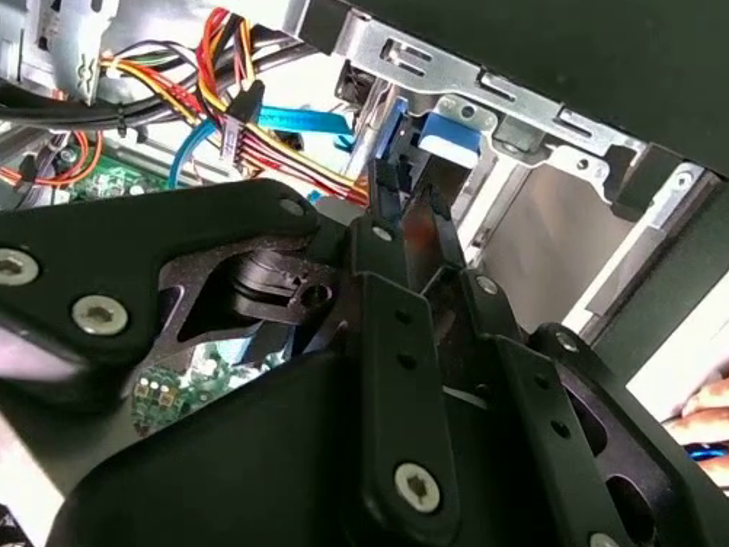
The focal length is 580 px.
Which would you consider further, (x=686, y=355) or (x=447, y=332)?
(x=686, y=355)

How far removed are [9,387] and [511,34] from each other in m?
0.12

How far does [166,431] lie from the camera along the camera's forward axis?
0.07m

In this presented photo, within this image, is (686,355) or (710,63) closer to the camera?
(710,63)

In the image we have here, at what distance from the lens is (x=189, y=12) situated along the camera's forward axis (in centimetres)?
28.9

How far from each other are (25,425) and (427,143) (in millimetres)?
117

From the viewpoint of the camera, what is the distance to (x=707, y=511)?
3.50 inches

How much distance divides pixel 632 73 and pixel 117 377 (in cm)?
12.5

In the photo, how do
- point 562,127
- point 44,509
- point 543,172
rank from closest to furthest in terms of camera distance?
point 44,509, point 562,127, point 543,172

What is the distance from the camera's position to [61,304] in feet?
0.23

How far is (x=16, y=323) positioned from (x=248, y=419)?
29 mm

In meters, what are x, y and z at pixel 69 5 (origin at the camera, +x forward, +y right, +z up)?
(0.239, -0.126, 0.115)

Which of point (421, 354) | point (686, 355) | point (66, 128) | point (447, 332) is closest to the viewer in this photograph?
point (421, 354)

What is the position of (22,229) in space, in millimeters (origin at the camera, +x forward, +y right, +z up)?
(75, -45, 6)

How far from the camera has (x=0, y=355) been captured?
6.7 centimetres

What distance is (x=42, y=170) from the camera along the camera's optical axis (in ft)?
1.00

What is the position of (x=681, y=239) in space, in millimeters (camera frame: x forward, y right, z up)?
(154, 86, 9)

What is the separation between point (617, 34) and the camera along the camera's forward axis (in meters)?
0.13

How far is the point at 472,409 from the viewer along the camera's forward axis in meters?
0.09

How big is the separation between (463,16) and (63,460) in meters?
0.12

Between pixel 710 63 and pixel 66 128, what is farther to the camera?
pixel 66 128

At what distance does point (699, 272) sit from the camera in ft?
0.52

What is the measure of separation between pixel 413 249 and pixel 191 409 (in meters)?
0.33
